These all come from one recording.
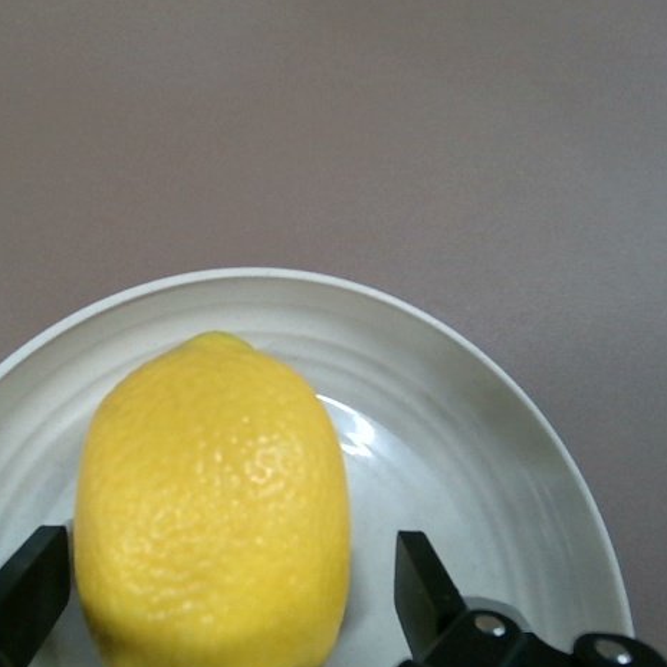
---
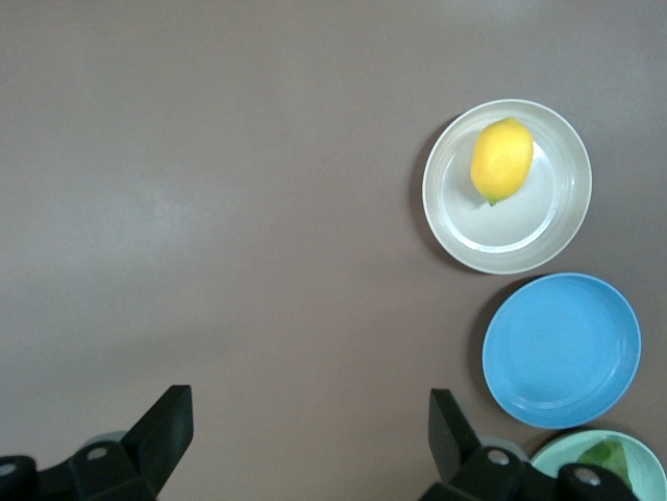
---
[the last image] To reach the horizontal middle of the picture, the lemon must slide left.
